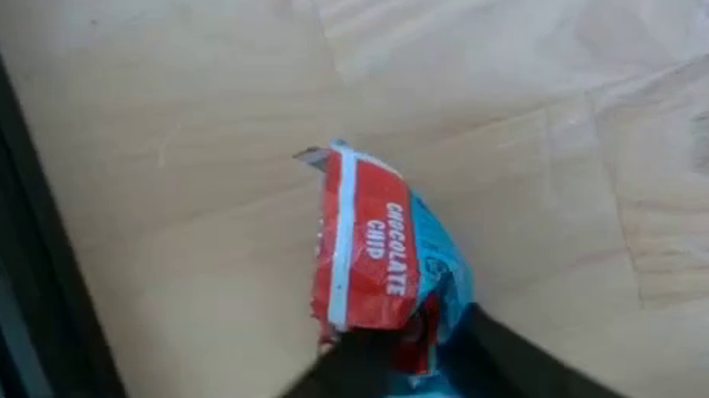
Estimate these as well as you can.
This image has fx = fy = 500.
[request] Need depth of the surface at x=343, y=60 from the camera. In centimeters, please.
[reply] It's 11.6 cm away.
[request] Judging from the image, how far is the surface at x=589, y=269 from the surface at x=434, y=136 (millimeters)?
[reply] About 46 mm.
